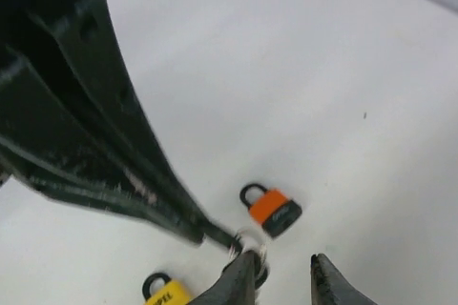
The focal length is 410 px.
**Question:** If this photo were rotated 180 degrees, which would then sit nearer the top edge, the yellow OPEL padlock at (171, 296) or the orange padlock at (275, 211)?
**Answer:** the yellow OPEL padlock

**Question:** If this image were a map with north pointing up, which of the orange padlock at (275, 211) or the yellow OPEL padlock at (171, 296) would lie further north?
**Answer:** the orange padlock

**Question:** If a tool must reach the orange padlock at (275, 211) from the side not facing the yellow OPEL padlock at (171, 296), is that left or right, from the camera's view?
**Answer:** right

